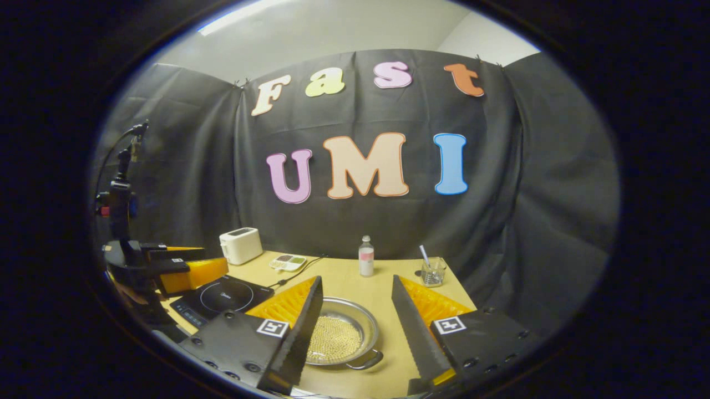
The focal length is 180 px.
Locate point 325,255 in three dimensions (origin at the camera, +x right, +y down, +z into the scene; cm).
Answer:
(-15.7, 30.1, 88.6)

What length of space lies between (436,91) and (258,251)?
1350 millimetres

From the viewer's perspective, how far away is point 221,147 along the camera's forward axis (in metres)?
0.824

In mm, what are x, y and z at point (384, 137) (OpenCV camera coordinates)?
(133, -354, 760)

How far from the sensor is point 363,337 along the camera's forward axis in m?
0.336

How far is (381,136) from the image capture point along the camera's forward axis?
2.499 ft

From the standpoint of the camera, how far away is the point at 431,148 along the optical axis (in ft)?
2.430

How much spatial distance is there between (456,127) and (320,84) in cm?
77.5

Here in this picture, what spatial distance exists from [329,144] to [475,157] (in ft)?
2.386

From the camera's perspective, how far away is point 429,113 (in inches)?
28.22

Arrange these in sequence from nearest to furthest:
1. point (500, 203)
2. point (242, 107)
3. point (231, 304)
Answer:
point (231, 304), point (500, 203), point (242, 107)

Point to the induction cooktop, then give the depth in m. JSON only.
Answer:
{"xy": [222, 296], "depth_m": 0.365}

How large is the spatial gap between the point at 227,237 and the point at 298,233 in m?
0.377

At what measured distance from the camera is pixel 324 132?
0.801m

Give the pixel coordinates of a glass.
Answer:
(432, 271)

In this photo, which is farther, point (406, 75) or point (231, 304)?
point (406, 75)

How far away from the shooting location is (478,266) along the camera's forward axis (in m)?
0.762

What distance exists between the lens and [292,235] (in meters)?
0.899

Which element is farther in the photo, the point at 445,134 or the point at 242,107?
the point at 242,107
